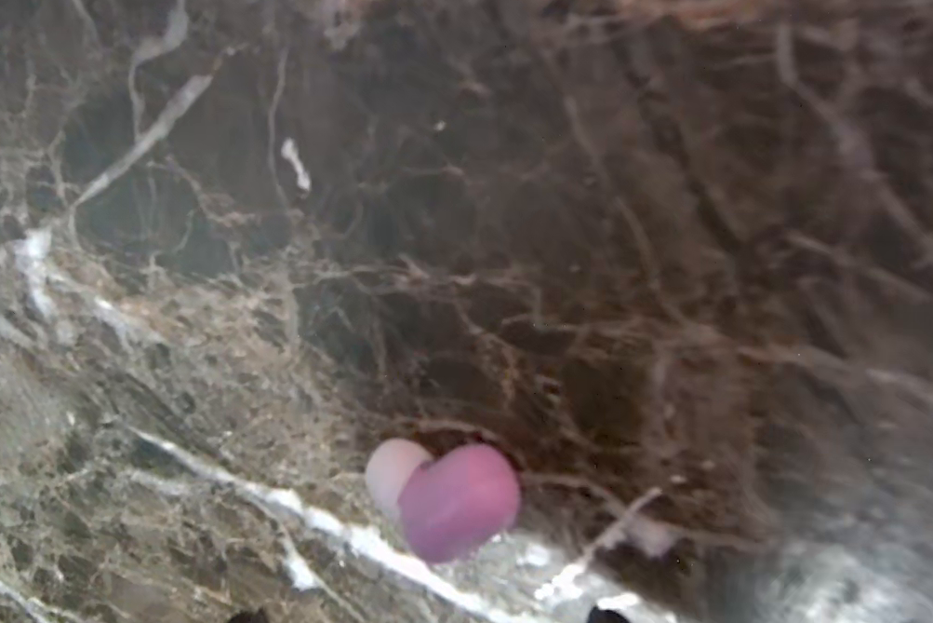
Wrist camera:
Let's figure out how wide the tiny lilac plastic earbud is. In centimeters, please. 2.1 cm
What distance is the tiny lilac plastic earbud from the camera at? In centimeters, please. 10.0 cm
